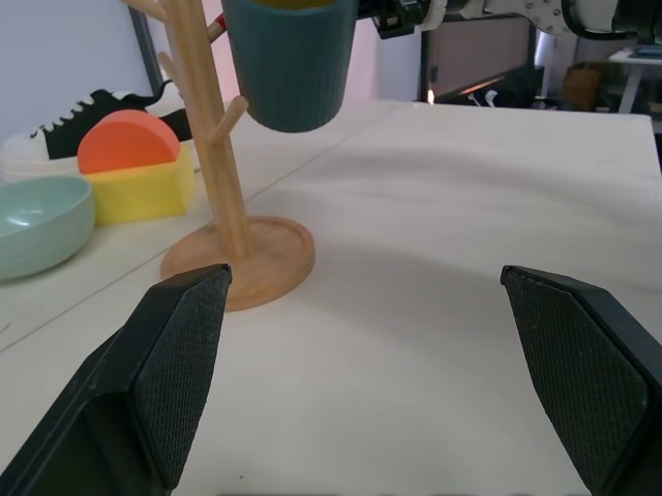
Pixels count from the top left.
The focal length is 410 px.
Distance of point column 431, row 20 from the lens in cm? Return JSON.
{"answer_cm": 31.4}

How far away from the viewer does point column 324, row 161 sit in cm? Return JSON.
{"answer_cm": 53.6}

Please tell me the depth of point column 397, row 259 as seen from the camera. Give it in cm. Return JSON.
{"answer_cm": 32.8}

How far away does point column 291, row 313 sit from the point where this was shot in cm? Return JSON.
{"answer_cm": 28.4}

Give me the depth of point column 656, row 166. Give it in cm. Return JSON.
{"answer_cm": 45.5}

